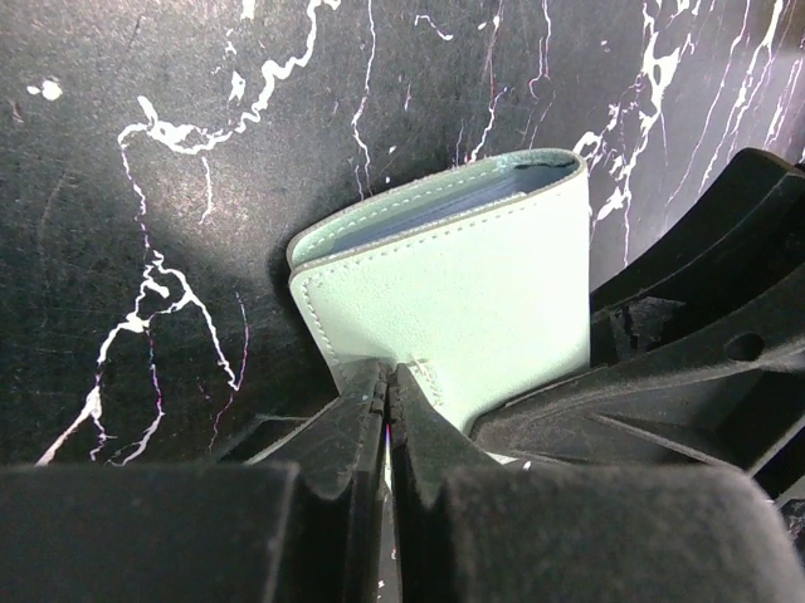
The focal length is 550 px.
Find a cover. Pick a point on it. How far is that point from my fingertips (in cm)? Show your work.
Where the fingertips would meet: at (384, 371), depth ≈ 14.9 cm
Cover: at (460, 289), depth ≈ 13.4 cm
Forward = object depth − fingertip depth = 13.4 − 14.9 = -1.5 cm
Right of the fingertips ≈ 1.9 cm
Down from the fingertips ≈ -2.2 cm
Straight-line distance = √(forward² + right² + down²) = √((-1.5)² + 1.9² + (-2.2)²) = 3.3 cm
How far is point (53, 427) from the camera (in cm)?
10.8
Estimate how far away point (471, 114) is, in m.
0.148
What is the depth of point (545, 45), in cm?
15.7
